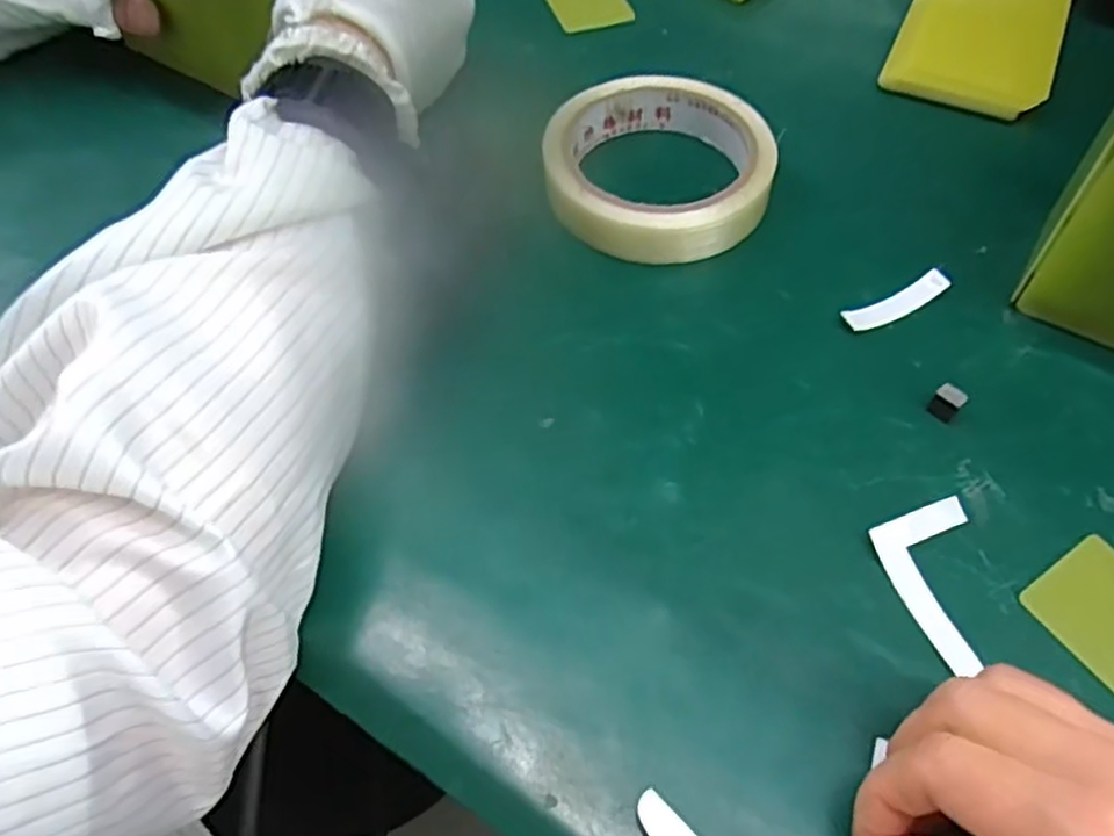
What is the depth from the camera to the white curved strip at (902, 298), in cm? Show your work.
Opposite edges: (847, 326), (949, 278)
Physical size across the view ≈ 4.5 cm
Size in the image = sqrt((949 - 847)^2 + (326 - 278)^2) = 113 px
Focal length ≈ 790 px
Distance = focal length * physical size / size in the image = 790 * 4.5 / 113 = 31.5 cm
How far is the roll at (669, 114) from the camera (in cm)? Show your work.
Opposite edges: (542, 166), (777, 166)
Physical size across the view ≈ 10.2 cm
Size in the image = 777 - 542 = 235 px
Distance = focal length * physical size / size in the image = 790 * 10.2 / 235 = 34.3 cm
